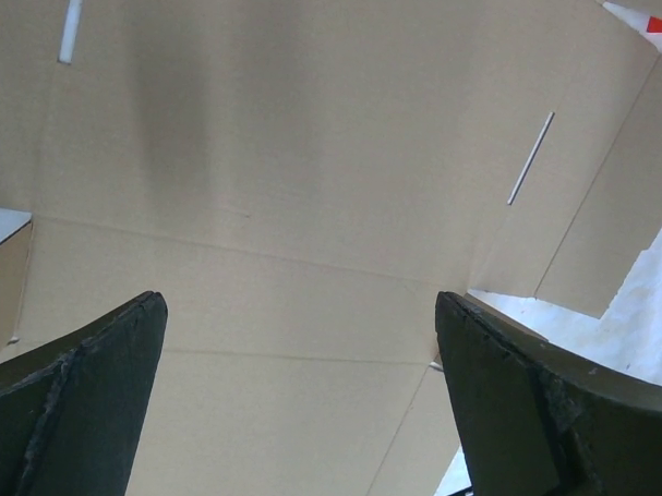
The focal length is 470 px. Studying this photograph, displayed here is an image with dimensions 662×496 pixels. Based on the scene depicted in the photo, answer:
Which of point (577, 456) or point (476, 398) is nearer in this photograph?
point (577, 456)

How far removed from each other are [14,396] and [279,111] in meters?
0.17

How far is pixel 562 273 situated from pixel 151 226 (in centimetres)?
29.5

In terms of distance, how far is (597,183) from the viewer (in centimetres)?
33.5

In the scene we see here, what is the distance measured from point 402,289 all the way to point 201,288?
0.12m

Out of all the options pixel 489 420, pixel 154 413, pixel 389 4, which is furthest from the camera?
pixel 154 413

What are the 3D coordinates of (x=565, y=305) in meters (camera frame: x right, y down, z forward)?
(0.180, 0.045, 0.376)

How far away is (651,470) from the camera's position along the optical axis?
6.0 cm

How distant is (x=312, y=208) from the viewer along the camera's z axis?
240 mm

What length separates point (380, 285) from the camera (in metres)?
0.28

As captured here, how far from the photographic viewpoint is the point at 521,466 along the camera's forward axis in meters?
0.09

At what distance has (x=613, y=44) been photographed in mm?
289

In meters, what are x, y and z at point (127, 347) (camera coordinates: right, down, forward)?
(-0.050, 0.024, 0.113)

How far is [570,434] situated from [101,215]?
184mm

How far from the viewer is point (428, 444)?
1.226 ft

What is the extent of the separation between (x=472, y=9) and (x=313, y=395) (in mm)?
233

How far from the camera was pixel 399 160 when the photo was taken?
25.2 centimetres

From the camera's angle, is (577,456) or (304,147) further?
(304,147)

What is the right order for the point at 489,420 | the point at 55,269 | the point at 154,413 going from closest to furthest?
the point at 489,420 → the point at 55,269 → the point at 154,413

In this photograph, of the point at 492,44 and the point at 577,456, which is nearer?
the point at 577,456

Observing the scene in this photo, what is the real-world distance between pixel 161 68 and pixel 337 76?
0.08 m

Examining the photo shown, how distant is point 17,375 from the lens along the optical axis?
78 mm

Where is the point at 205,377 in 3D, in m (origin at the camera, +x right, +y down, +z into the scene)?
(-0.069, 0.071, 0.252)
